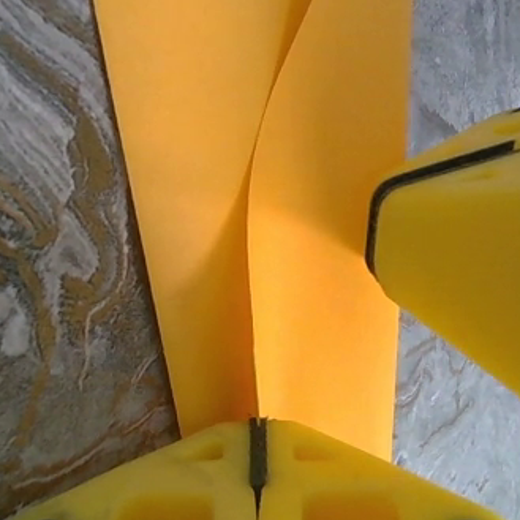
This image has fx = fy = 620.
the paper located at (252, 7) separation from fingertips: 6.8 cm
